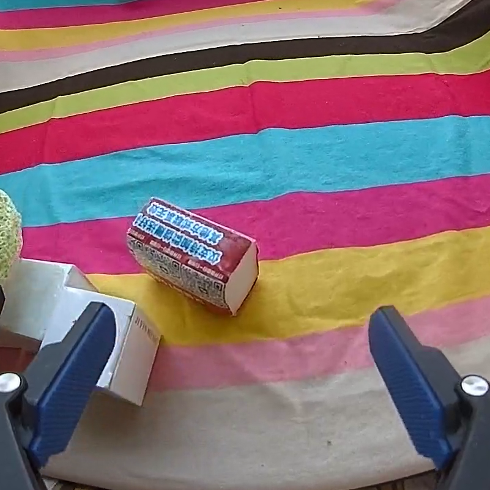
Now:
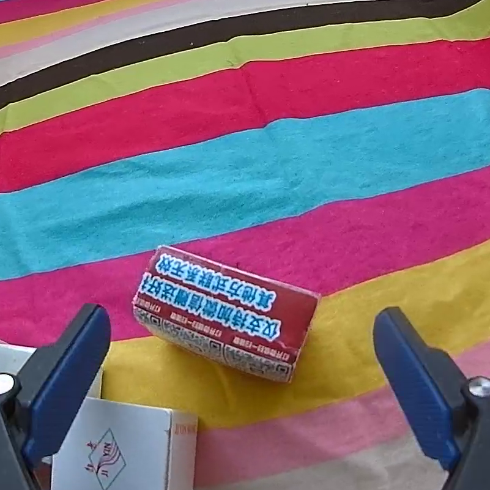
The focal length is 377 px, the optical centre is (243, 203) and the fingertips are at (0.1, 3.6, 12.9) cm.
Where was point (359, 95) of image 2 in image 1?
[341, 114]
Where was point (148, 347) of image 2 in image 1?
[136, 280]
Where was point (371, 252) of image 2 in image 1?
[319, 231]
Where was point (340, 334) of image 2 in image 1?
[283, 288]
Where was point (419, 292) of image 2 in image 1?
[354, 266]
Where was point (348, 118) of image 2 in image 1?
[326, 131]
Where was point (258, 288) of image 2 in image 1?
[212, 230]
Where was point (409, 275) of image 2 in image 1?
[348, 252]
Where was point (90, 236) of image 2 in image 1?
[109, 200]
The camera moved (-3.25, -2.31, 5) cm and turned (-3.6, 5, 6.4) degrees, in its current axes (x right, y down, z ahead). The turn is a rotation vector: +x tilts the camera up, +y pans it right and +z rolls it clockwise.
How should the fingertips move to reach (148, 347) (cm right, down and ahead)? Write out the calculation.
Match in image 1: (136, 280)
Lens distortion: too large to triangulate
Depth by eye ≈ 14.7 cm
Right of the camera ≈ -4.0 cm
Down from the camera ≈ 6.1 cm
From the fingertips = (right, down, depth) − fingertips = (-4.0, 6.1, 14.7) − (0.1, 3.6, 12.9) = (-4.1, 2.5, 1.8) cm
Between the fingers? no
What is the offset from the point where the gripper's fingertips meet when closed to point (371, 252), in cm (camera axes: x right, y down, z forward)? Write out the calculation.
Match in image 1: (319, 231)
Lens distortion: small
Corrected for the turn = (319, 231) rotated by (3.6, -5, -6.4) degrees = (286, 200)
Disparity in x = 286 − 371 = -85 px
Pixels from centre = 286 − 243 = 43 px
Depth = (focal length × move right − pixels from centre × move ahead) ÷ disparity = (377 × (-3.25) − 43 × 5) ÷ (-85) = (-1225.25 − 215) ÷ (-85) = -1440.25 ÷ (-85) = 16.9 cm
Right of the camera ≈ 6.0 cm
Down from the camera ≈ 2.3 cm
From the fingertips = (right, down, depth) − fingertips = (6.0, 2.3, 16.9) − (0.1, 3.6, 12.9) = (5.9, -1.3, 4.0) cm
Between the fingers? no
